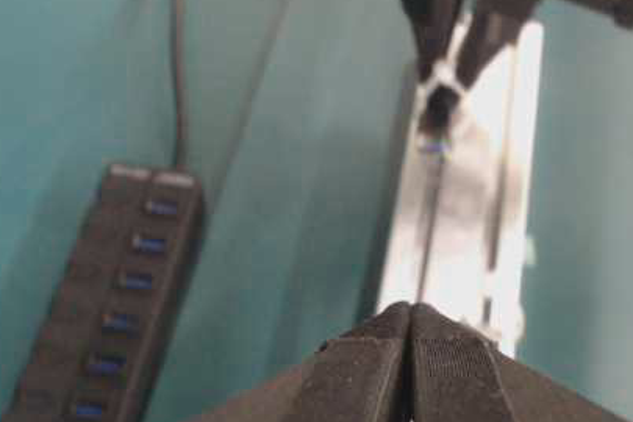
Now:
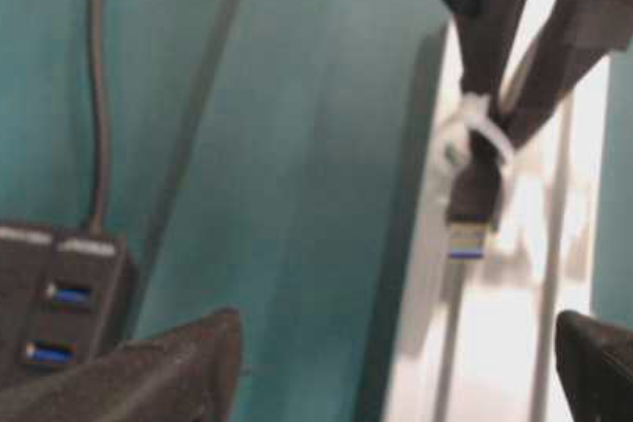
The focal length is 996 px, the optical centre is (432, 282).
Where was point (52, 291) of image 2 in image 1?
[150, 206]
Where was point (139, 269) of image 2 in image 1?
[209, 201]
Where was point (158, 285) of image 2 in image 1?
[221, 211]
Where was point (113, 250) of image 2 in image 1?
[192, 182]
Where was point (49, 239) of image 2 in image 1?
[147, 174]
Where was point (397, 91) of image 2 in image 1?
[390, 96]
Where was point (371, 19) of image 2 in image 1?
[371, 51]
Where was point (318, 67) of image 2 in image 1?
[333, 80]
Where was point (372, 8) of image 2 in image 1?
[372, 44]
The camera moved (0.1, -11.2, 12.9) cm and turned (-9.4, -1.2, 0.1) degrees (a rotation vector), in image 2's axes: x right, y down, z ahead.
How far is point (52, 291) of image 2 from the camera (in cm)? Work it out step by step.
Same point in image 1: (150, 206)
Lens distortion: small
Corrected for the turn = (150, 206) rotated by (9.4, 1.2, -0.1) degrees = (165, 39)
Parallax in y = 39 − 291 = -252 px
Pixels from centre = 39 − 282 = -243 px
Depth = (focal length × move down − pixels from centre × move ahead) / parallax = (996 × (-11.2) − (-243) × 12.9) / (-252) = (-11155.2 − (-3134.7)) / (-252) = -8020.5 / (-252) = 31.8 cm
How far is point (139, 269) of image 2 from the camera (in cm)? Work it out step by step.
Same point in image 1: (209, 201)
Lens distortion: small
Corrected for the turn = (209, 201) rotated by (9.4, 1.2, -0.1) degrees = (225, 34)
Parallax in y = 34 − 269 = -235 px
Pixels from centre = 34 − 282 = -248 px
Depth = (focal length × move down − pixels from centre × move ahead) / parallax = (996 × (-11.2) − (-248) × 12.9) / (-235) = (-11155.2 − (-3199.2)) / (-235) = -7956 / (-235) = 33.9 cm
